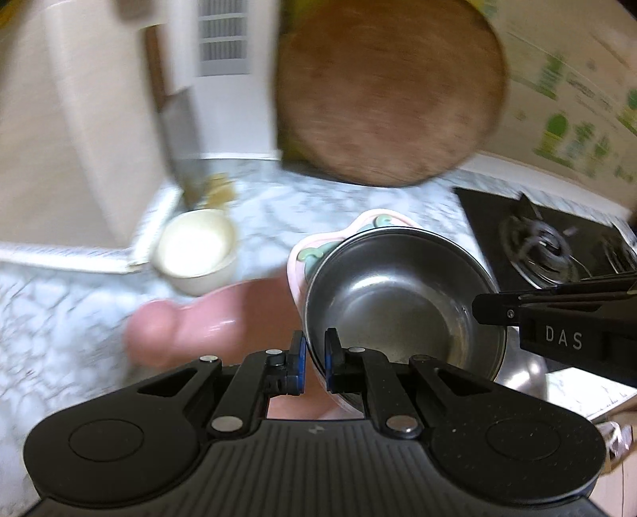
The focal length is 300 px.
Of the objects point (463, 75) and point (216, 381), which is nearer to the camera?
point (216, 381)

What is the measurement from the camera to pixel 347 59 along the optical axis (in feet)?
1.10

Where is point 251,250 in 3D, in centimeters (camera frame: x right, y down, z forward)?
(-8.8, -2.0, 40.6)

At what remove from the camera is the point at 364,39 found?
1.019 ft

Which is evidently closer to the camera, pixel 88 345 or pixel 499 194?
pixel 88 345

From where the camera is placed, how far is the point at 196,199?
1.439 feet

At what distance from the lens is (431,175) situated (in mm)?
504

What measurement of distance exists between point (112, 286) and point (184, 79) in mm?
320

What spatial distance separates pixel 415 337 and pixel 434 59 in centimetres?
38.6

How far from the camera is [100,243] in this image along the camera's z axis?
288 mm

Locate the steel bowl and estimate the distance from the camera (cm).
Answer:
[402,302], 19.0 cm

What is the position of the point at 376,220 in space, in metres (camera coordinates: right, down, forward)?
(0.040, -0.029, 0.194)

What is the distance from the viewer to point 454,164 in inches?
18.99

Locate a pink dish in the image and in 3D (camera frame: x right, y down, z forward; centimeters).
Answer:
(315, 255), at (0.0, -0.6, 17.8)

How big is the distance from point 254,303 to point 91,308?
0.799 ft

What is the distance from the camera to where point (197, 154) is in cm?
42.4

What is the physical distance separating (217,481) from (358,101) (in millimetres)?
456

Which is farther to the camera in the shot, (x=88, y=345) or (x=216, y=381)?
(x=88, y=345)

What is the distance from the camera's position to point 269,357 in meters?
0.10
